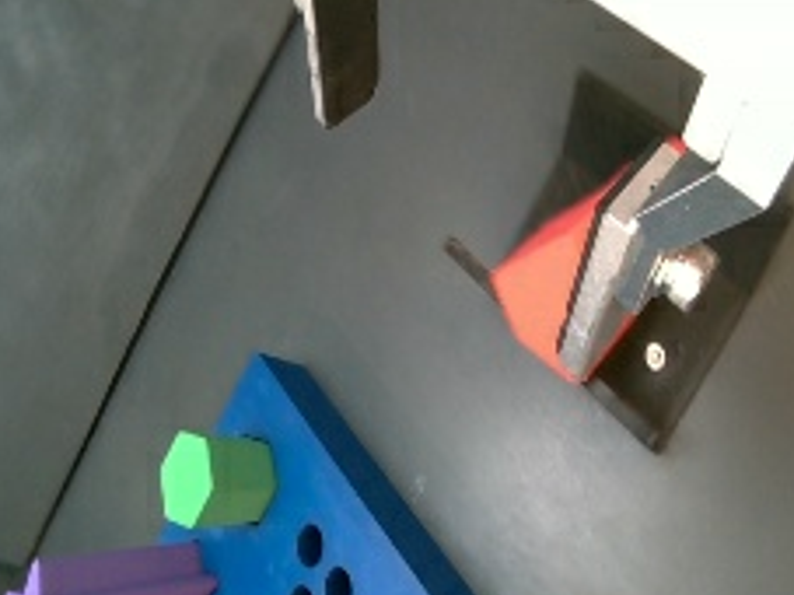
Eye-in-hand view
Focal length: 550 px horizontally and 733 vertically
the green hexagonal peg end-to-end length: 6.2 centimetres.
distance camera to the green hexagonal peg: 29.1 centimetres.
